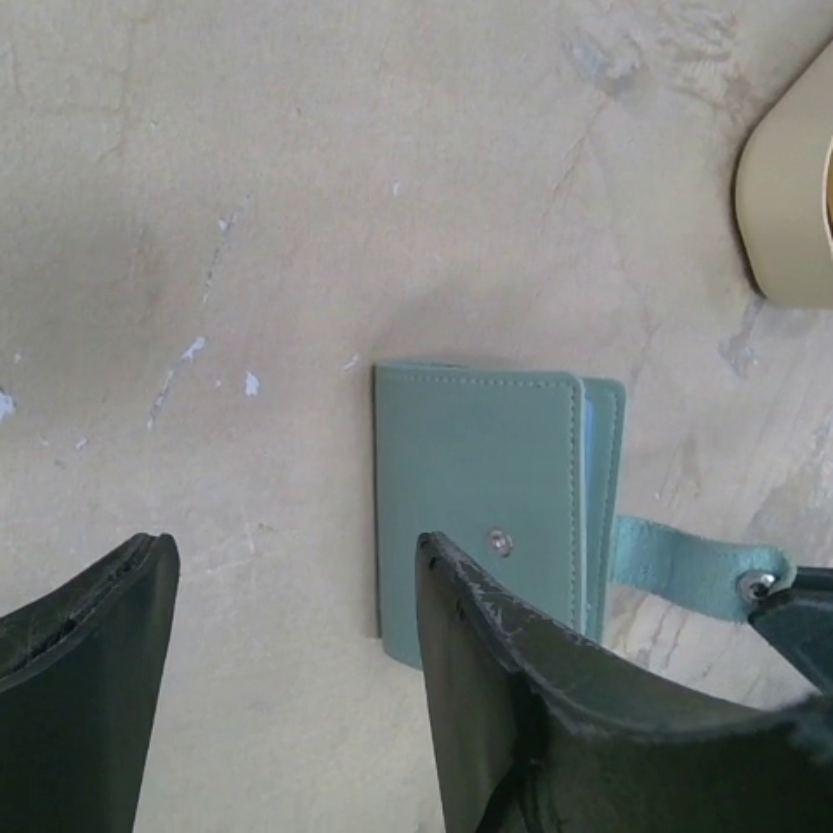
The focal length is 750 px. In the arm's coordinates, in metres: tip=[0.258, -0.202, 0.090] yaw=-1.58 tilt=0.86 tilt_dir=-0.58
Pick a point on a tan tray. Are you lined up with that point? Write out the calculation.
Tan tray: pixel (819, 273)
Going straight down, the gripper lands at: (154, 476)
Gap right in the picture ≈ 0.292 m
Gap up in the picture ≈ 0.067 m
Picture right, in the arm's axes = (cos(yaw), sin(yaw)) = (cos(-1.58), sin(-1.58)) = (-0.009, -1.000)
Picture up, in the arm's axes = (-sin(yaw), cos(yaw)) = (1.000, -0.009)
Move = gap right × picture right + gap up × picture up = 0.292 × (-0.009, -1.000) + 0.067 × (1.000, -0.009) = (0.064, -0.293) m
New position = tip + move = (0.258, -0.202) + (0.064, -0.293) = (0.322, -0.495) m
Distance to move = √(0.064² + (-0.293)²) = 0.300 m
Lined up (within 0.02 m)? 0.300 ≥ 0.02, so no
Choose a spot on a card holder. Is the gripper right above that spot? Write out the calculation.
Card holder: pixel (497, 438)
Going straight down, the gripper lands at: (154, 476)
Gap right in the picture ≈ 0.088 m
Gap up in the picture ≈ 0.011 m
Picture right, in the arm's axes = (cos(yaw), sin(yaw)) = (cos(-1.58), sin(-1.58)) = (-0.009, -1.000)
Picture up, in the arm's axes = (-sin(yaw), cos(yaw)) = (1.000, -0.009)
Move = gap right × picture right + gap up × picture up = 0.088 × (-0.009, -1.000) + 0.011 × (1.000, -0.009) = (0.010, -0.088) m
New position = tip + move = (0.258, -0.202) + (0.010, -0.088) = (0.268, -0.290) m
Distance to move = √(0.010² + (-0.088)²) = 0.089 m
Lined up (within 0.02 m)? 0.089 ≥ 0.02, so no
